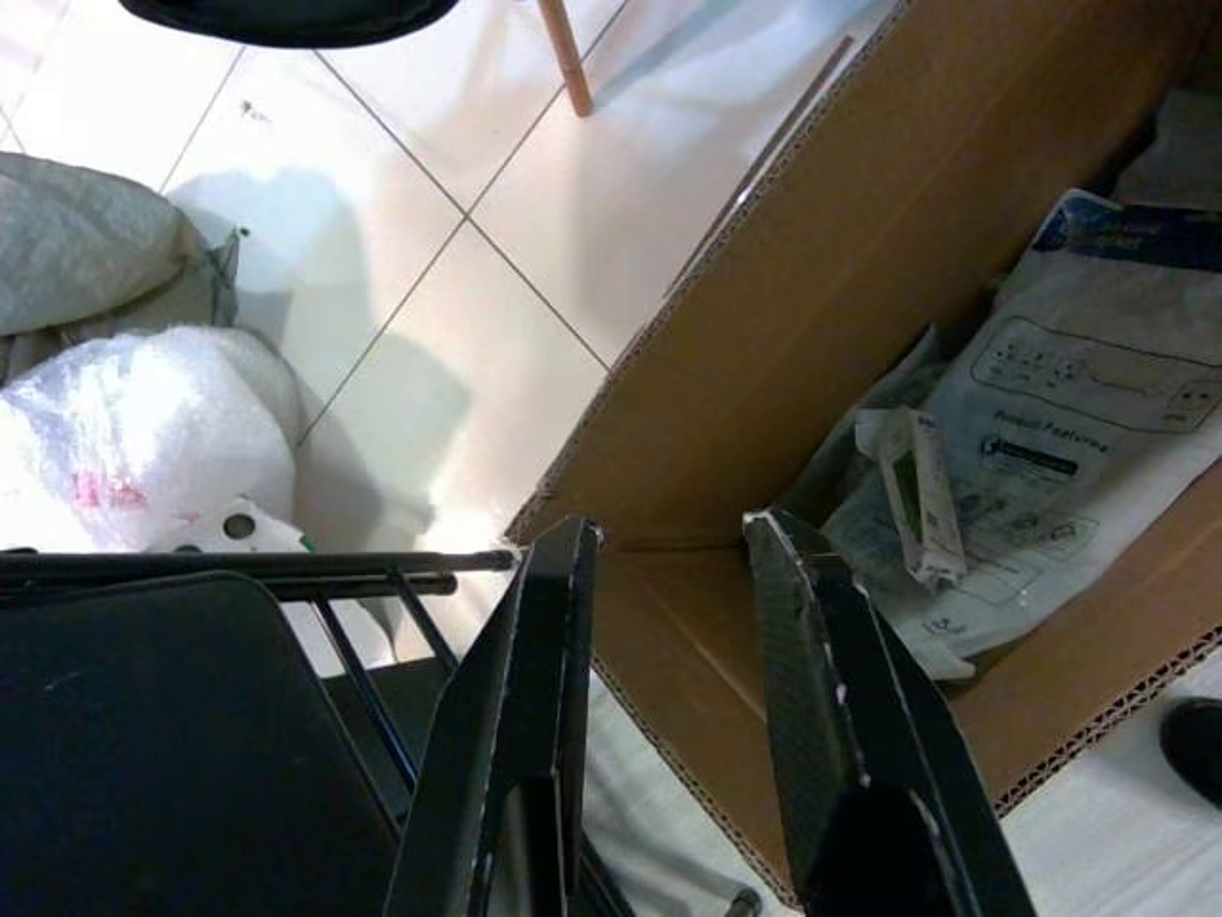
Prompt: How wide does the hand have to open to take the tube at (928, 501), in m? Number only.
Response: 0.036

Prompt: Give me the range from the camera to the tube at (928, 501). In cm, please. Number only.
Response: 42.6

